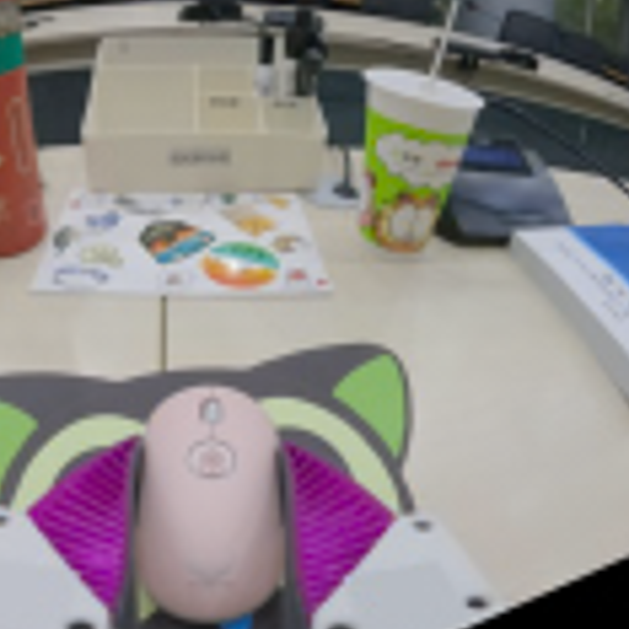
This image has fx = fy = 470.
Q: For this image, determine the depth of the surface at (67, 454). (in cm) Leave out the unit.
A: 19.9
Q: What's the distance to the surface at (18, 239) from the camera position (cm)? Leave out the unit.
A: 29.5
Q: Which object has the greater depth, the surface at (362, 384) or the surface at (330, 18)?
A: surface at (330, 18)
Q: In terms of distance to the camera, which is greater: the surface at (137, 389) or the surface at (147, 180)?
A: surface at (147, 180)
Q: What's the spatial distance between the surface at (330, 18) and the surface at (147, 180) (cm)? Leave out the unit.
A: 162.0
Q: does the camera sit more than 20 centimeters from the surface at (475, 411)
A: yep
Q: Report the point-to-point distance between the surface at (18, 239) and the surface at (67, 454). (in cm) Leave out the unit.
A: 18.7
